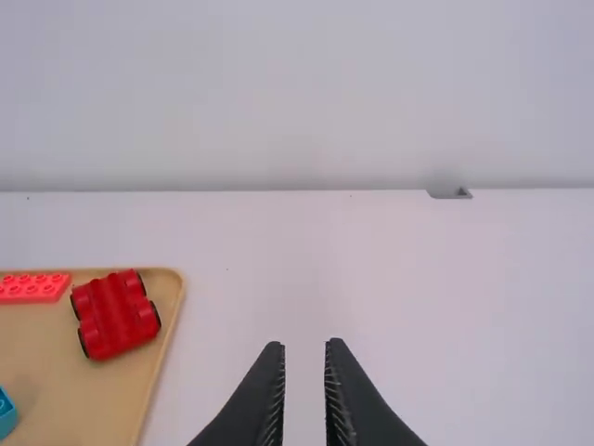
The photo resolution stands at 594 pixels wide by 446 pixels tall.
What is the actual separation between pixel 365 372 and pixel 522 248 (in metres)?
0.455

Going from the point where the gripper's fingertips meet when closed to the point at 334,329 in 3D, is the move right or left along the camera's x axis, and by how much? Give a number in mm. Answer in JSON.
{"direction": "right", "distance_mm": 27}

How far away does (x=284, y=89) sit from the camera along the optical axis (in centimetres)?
51.1

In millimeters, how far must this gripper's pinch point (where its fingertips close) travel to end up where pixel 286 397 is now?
213

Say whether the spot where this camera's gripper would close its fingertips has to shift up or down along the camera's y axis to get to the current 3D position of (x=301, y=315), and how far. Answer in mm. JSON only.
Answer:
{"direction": "down", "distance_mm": 52}

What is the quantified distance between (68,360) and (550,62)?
0.675 meters

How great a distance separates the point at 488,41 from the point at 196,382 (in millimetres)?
541

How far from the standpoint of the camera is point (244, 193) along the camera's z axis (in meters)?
0.556

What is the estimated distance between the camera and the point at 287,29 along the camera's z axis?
0.469 m

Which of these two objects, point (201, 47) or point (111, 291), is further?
point (201, 47)

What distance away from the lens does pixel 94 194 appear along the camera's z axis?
54.9 cm

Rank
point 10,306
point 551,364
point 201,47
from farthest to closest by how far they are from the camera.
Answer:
point 201,47, point 10,306, point 551,364

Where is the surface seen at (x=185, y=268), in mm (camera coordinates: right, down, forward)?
(-136, 47, 409)

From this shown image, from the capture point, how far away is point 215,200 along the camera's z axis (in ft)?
1.764

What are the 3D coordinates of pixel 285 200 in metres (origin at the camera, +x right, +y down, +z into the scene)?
(-0.029, -0.039, 0.541)

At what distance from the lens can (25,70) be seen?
1.579ft

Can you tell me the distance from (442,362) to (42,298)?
0.382 m

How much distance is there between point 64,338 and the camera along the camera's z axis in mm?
321

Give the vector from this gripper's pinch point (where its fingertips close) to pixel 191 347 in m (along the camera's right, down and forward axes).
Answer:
(-0.101, 0.072, 0.226)

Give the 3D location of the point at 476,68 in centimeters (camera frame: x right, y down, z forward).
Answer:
(24.1, -22.2, 50.4)

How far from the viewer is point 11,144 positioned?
53.5 centimetres

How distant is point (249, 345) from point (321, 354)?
6.5 cm

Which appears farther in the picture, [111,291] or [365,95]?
[365,95]

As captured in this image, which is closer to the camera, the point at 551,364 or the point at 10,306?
the point at 551,364

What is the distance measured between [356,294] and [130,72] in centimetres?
41.9

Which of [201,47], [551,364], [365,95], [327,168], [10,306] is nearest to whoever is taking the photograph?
[551,364]

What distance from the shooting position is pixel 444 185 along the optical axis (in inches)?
23.72
